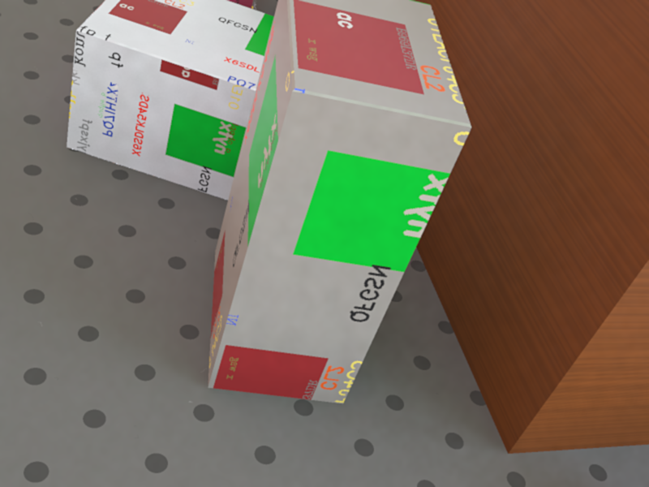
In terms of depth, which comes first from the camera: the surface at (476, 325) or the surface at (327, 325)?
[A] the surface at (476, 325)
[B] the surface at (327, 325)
[B] the surface at (327, 325)
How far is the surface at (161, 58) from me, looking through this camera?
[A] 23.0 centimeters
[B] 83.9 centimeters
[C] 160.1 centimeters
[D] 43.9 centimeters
[D] 43.9 centimeters
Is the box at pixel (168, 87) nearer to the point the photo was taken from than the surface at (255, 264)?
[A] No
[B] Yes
[A] No
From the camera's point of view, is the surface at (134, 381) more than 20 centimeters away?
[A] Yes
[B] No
[A] Yes
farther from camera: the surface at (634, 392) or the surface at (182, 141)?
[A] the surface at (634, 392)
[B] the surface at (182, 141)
[B] the surface at (182, 141)
